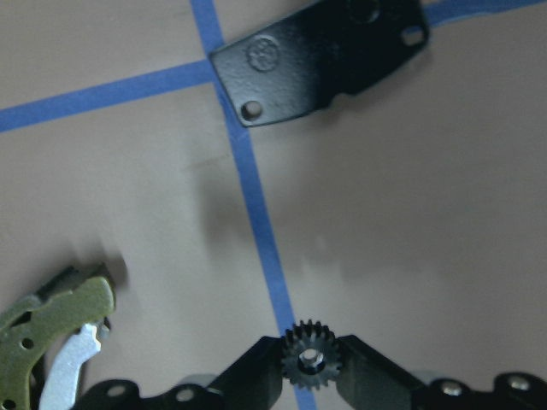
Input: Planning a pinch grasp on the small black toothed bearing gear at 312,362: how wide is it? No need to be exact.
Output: About 2 centimeters.
